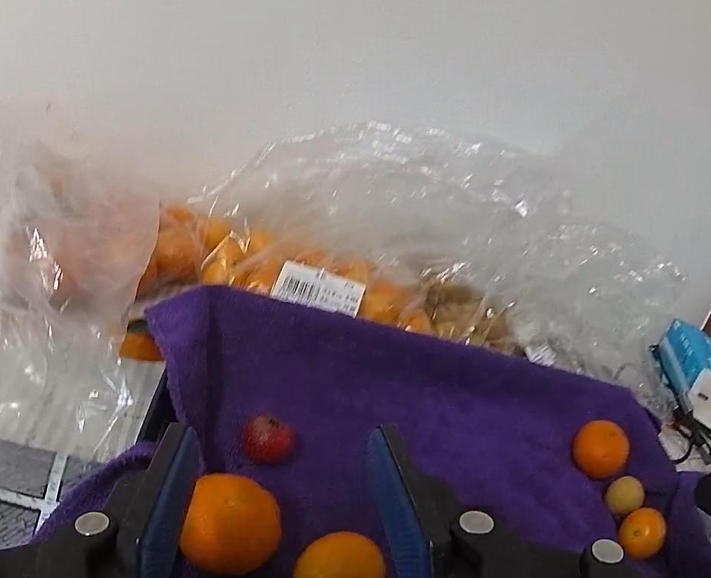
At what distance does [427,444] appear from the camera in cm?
24.3

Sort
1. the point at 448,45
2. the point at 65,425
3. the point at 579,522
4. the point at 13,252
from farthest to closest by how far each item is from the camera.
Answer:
the point at 448,45
the point at 579,522
the point at 13,252
the point at 65,425

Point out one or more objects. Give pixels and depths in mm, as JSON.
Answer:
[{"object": "purple towel", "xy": [438, 396], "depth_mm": 277}, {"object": "small red fruit", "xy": [266, 440], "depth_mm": 190}, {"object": "orange", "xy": [230, 524], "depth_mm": 138}]

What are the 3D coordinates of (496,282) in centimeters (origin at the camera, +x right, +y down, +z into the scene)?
(11.3, -0.6, 35.7)

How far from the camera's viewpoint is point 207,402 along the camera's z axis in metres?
0.20

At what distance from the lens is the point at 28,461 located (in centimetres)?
14.5

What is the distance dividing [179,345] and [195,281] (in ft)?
0.35

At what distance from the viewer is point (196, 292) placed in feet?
0.78

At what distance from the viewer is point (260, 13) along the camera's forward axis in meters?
0.30

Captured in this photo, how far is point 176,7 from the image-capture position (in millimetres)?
286

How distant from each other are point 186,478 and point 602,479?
0.891 ft

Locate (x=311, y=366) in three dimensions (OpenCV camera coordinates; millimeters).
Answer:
(-24, 43, 255)

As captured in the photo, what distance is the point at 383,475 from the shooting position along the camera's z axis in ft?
0.32

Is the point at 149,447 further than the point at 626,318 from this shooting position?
No

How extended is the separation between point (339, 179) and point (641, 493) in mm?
295

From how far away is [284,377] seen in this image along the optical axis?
24.6cm

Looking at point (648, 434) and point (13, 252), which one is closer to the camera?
point (13, 252)

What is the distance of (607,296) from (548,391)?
157 mm
